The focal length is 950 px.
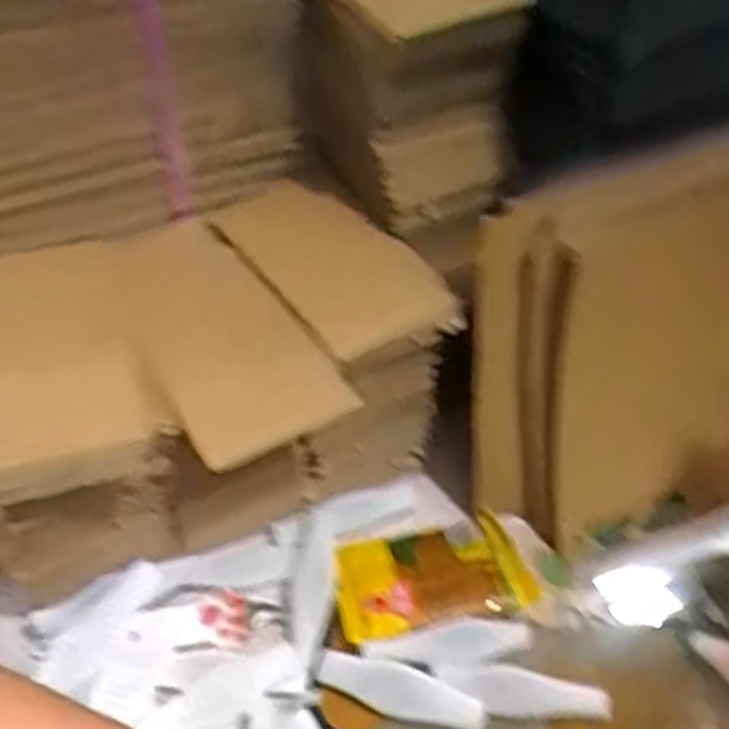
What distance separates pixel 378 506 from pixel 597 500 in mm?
136

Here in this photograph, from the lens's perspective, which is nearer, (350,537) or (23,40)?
(23,40)

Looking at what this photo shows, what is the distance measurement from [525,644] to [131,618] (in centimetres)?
22.2

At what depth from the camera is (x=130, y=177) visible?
0.560 m

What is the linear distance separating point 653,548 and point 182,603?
293 millimetres

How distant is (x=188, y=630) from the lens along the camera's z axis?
541 millimetres

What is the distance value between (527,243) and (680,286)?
0.326 feet

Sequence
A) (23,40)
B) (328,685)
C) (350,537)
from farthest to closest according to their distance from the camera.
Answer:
(350,537) > (328,685) > (23,40)

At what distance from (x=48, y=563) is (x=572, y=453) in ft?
0.981

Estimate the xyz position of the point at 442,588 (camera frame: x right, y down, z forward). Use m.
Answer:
(0.045, 0.130, 0.551)

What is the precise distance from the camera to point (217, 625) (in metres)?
0.543

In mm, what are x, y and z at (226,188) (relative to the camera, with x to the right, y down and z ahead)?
(-87, -112, 602)

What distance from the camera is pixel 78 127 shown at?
0.549 meters

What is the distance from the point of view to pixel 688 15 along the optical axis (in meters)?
0.444

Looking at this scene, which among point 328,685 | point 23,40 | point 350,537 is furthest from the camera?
point 350,537

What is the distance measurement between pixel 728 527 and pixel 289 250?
0.332 metres

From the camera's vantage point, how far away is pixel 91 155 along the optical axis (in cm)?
54.2

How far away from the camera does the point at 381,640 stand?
52.4 cm

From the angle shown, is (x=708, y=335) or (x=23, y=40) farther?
(x=708, y=335)

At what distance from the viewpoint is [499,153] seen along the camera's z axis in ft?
1.829

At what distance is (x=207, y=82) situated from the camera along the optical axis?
0.525m

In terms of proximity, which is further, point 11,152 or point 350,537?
point 350,537

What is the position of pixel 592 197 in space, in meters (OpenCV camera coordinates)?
(0.118, -0.086, 0.487)
